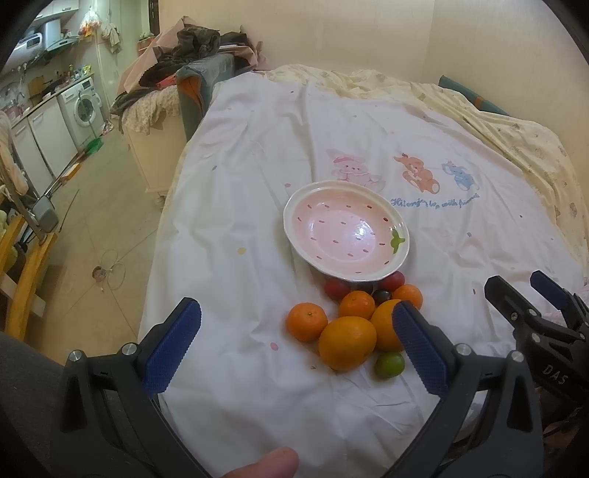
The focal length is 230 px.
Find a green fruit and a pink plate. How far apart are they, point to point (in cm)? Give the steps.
Green fruit: at (389, 366), depth ≈ 19.5 cm
Pink plate: at (340, 226), depth ≈ 36.3 cm
Difference across the image ≈ 15.4 cm
Depth difference = 36.3 - 19.5 = 16.8 cm
Distance = sqrt(difference across the image^2 + depth difference^2) = sqrt(15.4^2 + 16.8^2) = 22.8 cm
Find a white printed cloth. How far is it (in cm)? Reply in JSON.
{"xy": [248, 391], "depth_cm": 17.8}
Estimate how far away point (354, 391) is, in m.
0.189
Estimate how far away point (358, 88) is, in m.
0.910
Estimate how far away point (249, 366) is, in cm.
19.7
